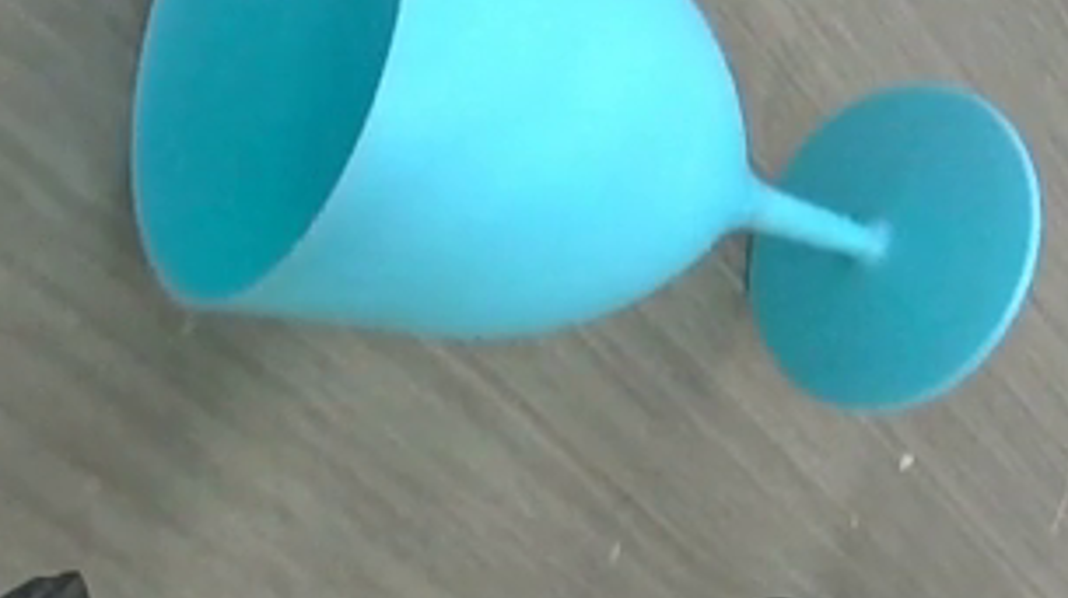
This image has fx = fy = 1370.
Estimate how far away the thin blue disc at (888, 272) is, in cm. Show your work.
True size ≈ 7.5 cm
Endpoints: (837, 405), (958, 92)
Apparent size = √((958 − 837)² + (405 − 92)²) = 336 px
Distance from the camera = focal length × true size ÷ apparent size = 1370 × 7.5 ÷ 336 = 30.6 cm
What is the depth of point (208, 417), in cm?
25.4
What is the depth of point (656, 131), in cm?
20.9
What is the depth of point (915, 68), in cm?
37.8
